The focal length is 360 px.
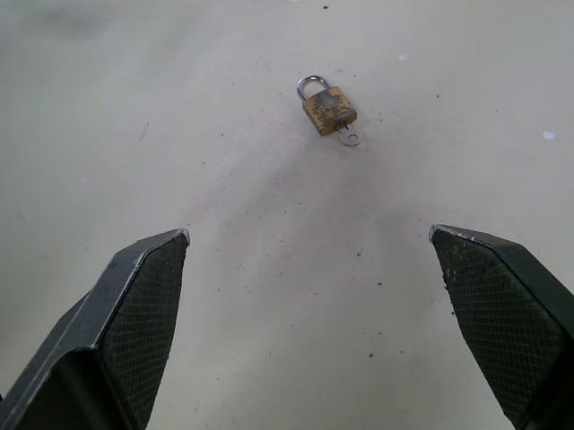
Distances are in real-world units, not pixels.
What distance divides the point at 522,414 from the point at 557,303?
0.022 m

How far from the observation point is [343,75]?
0.647ft

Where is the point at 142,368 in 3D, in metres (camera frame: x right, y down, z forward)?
(-0.027, 0.029, 0.067)

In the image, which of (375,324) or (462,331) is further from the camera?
(375,324)

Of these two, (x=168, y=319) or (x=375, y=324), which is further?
(x=375, y=324)

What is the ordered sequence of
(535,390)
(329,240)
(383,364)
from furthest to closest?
1. (329,240)
2. (383,364)
3. (535,390)

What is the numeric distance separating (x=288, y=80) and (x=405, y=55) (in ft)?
0.218

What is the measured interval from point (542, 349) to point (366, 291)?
84 mm

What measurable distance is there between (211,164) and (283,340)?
3.95 inches

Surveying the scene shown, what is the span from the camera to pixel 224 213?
0.177 metres

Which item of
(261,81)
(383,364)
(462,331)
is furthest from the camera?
(261,81)

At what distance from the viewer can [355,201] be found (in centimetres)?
16.6

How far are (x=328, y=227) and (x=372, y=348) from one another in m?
0.056

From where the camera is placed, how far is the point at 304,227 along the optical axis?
0.165 meters

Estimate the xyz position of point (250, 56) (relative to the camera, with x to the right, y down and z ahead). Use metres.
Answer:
(-0.020, -0.098, 0.218)

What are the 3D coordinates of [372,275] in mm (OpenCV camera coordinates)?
(37, 25, 146)

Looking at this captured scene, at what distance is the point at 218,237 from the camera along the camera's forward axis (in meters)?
0.171

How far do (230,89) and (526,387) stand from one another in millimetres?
197

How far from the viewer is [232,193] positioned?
181 mm

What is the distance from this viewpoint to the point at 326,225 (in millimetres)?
163

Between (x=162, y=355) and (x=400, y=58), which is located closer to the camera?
(x=162, y=355)

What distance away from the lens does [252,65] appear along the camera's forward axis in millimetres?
214

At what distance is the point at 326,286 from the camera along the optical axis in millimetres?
150
